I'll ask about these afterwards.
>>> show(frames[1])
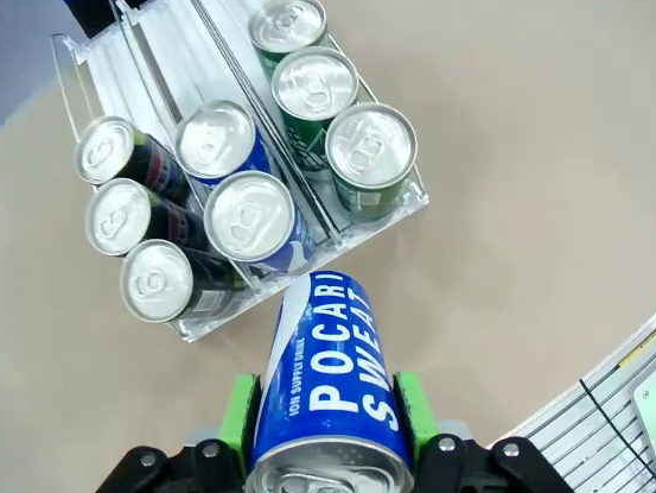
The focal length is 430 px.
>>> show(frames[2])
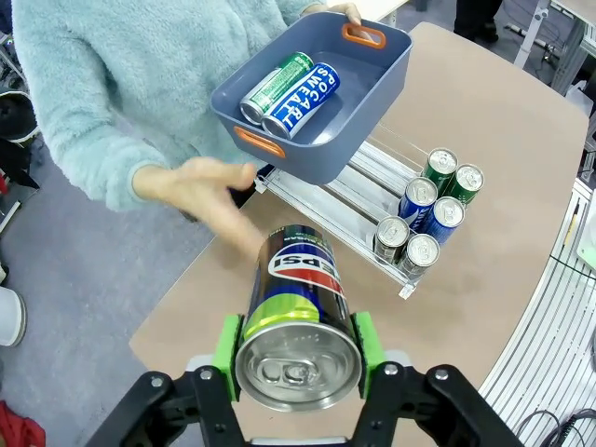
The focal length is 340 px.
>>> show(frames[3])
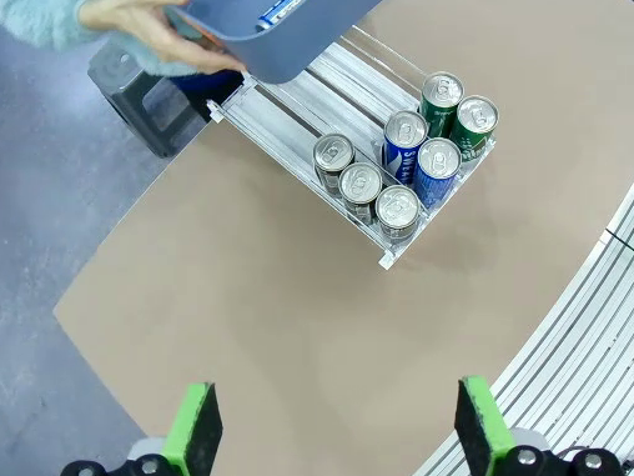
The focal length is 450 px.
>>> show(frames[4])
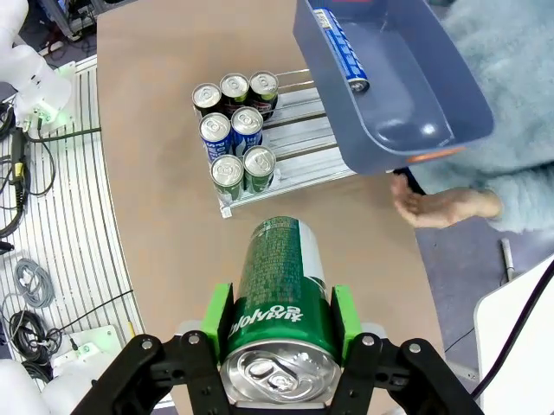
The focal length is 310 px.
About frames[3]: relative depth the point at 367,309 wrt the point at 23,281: -104.5 cm
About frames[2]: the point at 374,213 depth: 64.8 cm
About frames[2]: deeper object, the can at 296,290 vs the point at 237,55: the point at 237,55
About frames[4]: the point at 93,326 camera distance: 66.3 cm
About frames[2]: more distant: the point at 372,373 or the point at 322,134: the point at 322,134
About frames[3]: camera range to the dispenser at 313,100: 69.0 cm
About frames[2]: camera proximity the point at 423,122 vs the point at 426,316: the point at 426,316
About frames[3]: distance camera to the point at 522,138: 63.7 cm
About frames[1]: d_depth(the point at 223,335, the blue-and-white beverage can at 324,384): 24.8 cm
